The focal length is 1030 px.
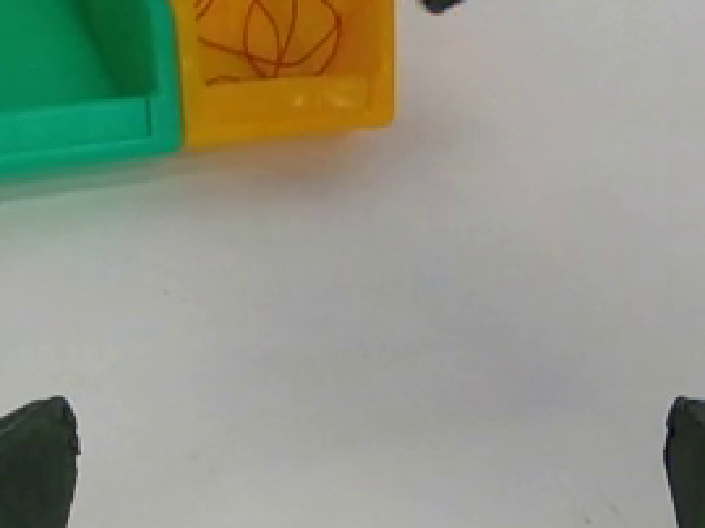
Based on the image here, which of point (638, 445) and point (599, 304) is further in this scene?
point (599, 304)

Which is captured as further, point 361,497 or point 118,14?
point 118,14

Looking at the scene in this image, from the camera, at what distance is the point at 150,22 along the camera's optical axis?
0.48 meters

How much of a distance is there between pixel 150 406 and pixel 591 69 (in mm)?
389

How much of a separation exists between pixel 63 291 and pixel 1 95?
11.9 cm

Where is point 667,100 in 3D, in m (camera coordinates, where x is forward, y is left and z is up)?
(0.684, -0.211, 0.109)

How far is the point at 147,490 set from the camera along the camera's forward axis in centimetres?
42.4

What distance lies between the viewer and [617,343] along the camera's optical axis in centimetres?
54.3

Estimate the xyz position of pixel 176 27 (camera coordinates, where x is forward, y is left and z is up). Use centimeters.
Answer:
(48.5, 8.2, 11.0)

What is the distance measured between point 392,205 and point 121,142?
15.0cm

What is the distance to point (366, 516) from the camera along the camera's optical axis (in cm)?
44.4

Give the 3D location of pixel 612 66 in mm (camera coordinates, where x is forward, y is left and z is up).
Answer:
(689, -175, 132)

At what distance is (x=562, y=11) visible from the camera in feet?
2.33

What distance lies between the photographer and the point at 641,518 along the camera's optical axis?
48.1 centimetres

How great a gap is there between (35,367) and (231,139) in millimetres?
149

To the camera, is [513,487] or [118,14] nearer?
[513,487]

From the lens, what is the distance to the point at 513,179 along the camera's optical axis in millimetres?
598

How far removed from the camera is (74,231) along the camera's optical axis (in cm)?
49.2

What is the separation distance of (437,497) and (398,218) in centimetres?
16.2

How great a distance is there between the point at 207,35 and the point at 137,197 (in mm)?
126

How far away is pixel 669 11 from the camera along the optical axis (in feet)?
2.46

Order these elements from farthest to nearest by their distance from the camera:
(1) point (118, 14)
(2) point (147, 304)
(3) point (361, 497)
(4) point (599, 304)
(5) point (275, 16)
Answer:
(5) point (275, 16) > (4) point (599, 304) > (1) point (118, 14) > (2) point (147, 304) > (3) point (361, 497)

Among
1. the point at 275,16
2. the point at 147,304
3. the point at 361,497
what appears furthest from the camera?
the point at 275,16
